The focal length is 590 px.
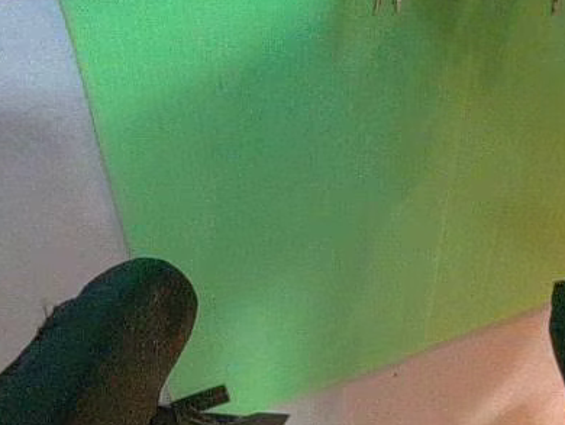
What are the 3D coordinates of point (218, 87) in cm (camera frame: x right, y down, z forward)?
(-2.5, -4.7, 22.9)

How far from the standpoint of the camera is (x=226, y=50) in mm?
223

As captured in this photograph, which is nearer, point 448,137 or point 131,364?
point 131,364

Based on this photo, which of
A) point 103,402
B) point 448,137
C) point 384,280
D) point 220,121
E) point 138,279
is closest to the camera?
point 103,402

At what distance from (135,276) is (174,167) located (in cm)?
15.3

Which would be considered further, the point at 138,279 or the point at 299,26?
the point at 299,26

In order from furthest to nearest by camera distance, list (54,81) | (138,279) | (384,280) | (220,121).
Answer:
(384,280) → (220,121) → (54,81) → (138,279)

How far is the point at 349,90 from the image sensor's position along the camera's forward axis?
25.2 centimetres

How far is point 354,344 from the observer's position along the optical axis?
346 millimetres

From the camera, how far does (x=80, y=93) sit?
0.21 metres

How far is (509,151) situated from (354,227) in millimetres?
95

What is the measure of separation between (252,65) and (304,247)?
9.7cm

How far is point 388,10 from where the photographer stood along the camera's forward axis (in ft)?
0.78

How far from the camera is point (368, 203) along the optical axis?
290mm

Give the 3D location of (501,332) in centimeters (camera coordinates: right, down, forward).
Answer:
(15.8, 8.7, 40.8)

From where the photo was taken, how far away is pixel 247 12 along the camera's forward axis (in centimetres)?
21.9

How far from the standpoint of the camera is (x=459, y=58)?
0.26 meters

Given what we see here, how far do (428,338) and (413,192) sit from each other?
12.5 cm

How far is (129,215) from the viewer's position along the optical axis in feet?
0.80

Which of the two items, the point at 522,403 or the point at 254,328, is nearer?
the point at 254,328

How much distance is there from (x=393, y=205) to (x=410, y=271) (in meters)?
0.05

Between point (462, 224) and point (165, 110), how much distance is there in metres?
0.18

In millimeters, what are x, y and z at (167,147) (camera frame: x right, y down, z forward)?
(-45, -25, 234)
